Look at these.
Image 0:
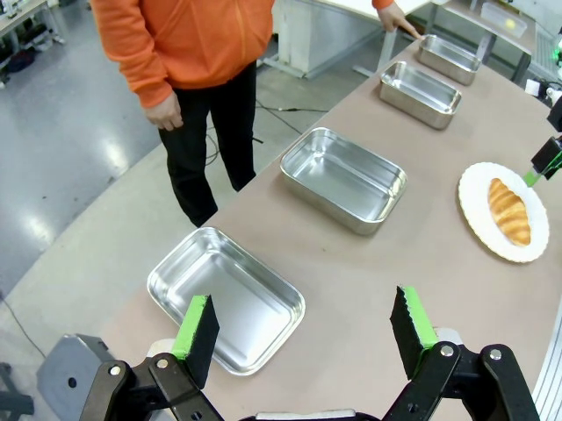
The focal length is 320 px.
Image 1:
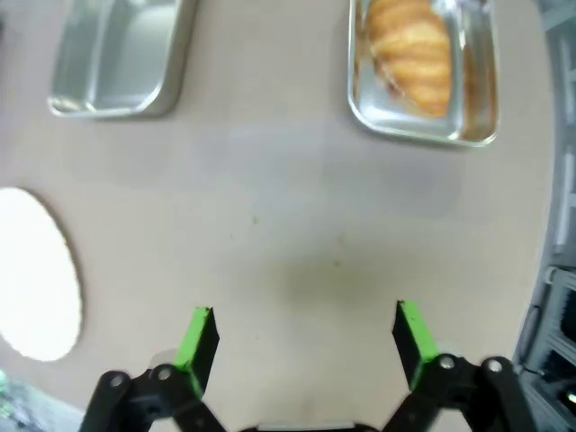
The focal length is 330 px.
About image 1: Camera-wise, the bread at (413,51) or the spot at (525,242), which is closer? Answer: bread at (413,51)
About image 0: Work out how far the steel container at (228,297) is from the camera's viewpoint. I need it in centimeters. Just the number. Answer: 42.8
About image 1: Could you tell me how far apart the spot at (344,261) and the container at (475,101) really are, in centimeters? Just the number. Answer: 19.0
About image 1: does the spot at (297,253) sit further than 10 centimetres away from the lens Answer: Yes.
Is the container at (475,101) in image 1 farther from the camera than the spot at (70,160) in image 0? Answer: No.
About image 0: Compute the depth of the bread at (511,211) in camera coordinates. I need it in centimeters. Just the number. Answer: 46.2
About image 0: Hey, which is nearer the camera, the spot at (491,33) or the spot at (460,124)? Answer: spot at (460,124)
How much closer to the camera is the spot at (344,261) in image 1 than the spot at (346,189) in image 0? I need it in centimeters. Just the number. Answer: 24.3
